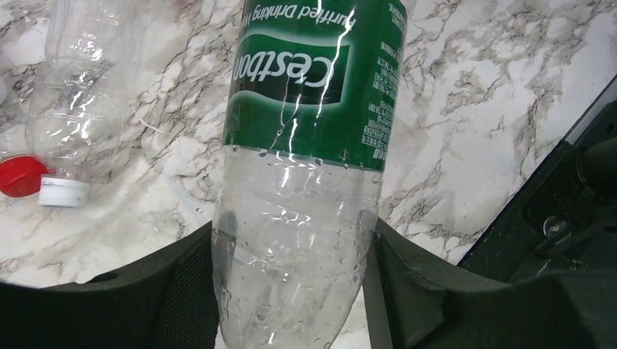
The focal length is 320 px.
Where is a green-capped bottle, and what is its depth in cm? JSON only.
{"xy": [318, 61], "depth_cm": 8.8}
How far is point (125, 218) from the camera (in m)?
0.280
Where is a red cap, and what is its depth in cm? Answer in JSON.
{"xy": [22, 169], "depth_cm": 23.7}
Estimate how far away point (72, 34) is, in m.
0.311
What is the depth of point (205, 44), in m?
0.327
